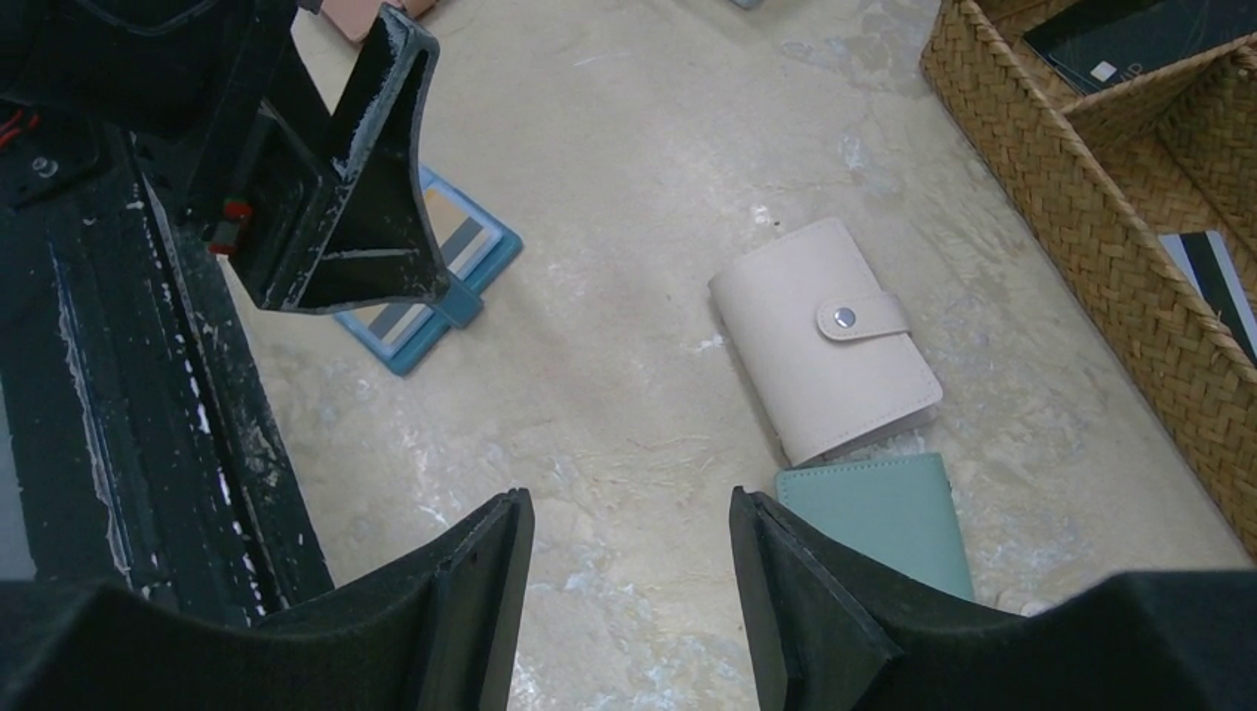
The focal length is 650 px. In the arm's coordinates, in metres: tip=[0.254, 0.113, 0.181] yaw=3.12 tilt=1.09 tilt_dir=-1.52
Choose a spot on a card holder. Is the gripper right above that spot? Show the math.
Card holder: pixel (844, 384)
Where the gripper would land: (682, 561)
Gap right in the picture ~ 0.078 m
Gap up in the picture ~ 0.075 m
Picture right, in the arm's axes = (cos(yaw), sin(yaw)) = (cos(3.12), sin(3.12)) = (-1.000, 0.022)
Picture up, in the arm's axes = (-sin(yaw), cos(yaw)) = (-0.022, -1.000)
Move = gap right * picture right + gap up * picture up = 0.078 * (-1.000, 0.022) + 0.075 * (-0.022, -1.000) = (-0.080, -0.073) m
Target = tip + move = (0.254, 0.113) + (-0.080, -0.073) = (0.174, 0.040) m
Distance to move = sqrt((-0.080)**2 + (-0.073)**2) = 0.108 m
Lined up (within 0.02 m)? 0.108 >= 0.02, so no
